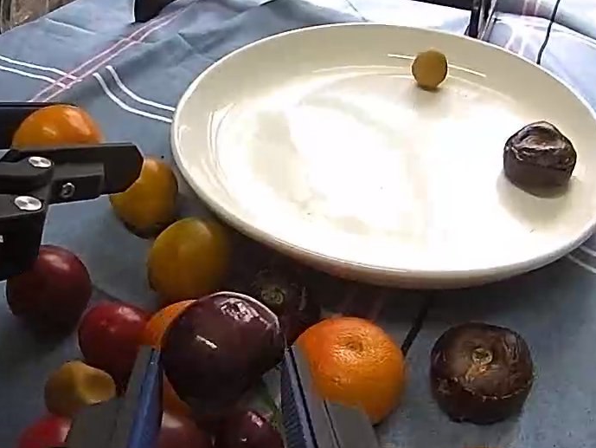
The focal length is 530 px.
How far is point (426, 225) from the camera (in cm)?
25.1
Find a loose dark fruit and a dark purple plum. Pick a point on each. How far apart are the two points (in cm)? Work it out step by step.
Loose dark fruit: at (482, 373), depth ≈ 17.2 cm
Dark purple plum: at (225, 349), depth ≈ 11.4 cm
Offset across the image ≈ 9.7 cm
Depth offset = 17.2 - 11.4 = 5.8 cm
Total distance = sqrt(offset across the image^2 + depth offset^2) = sqrt(9.7^2 + 5.8^2) = 11.3 cm
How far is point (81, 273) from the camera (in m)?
0.23
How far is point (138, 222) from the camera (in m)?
0.27
